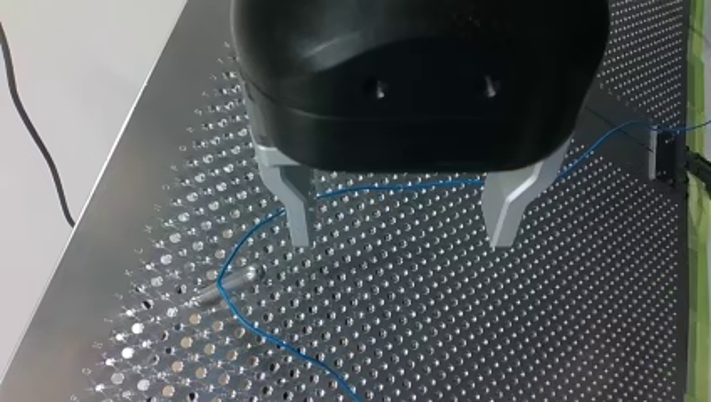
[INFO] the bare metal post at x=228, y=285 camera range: 45.4 cm
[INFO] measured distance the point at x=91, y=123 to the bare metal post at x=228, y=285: 18.2 cm
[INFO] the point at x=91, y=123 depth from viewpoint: 43.7 cm
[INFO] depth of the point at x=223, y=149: 48.0 cm
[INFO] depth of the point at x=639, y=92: 83.6 cm
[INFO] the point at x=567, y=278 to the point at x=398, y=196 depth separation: 9.9 cm
